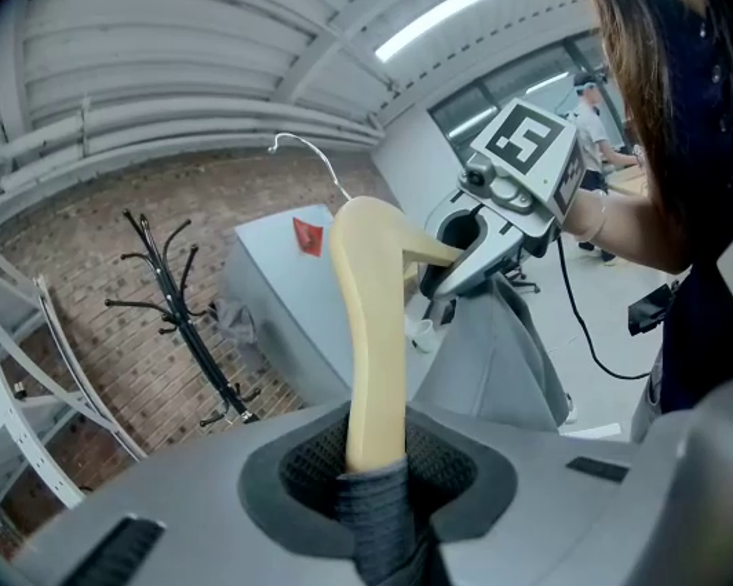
1. Camera distance of point (554,269)? Tell me briefly.
Point (554,269) sits 71.6 inches from the camera.
2. Between point (560,349) and point (219,357), which is further from where the shot was taken? Tell me briefly.
Of point (219,357) and point (560,349), the more remote from the camera is point (560,349).
3. Would you say point (358,344) lies more than 5 inches from where the camera is?
no
4. Find the depth of point (414,162). Tell me briefly.
The range from the camera to point (414,162) is 113.2 inches.
5. What's the range from the camera to point (334,148)? Tell me briefly.
Point (334,148) sits 95.2 inches from the camera.
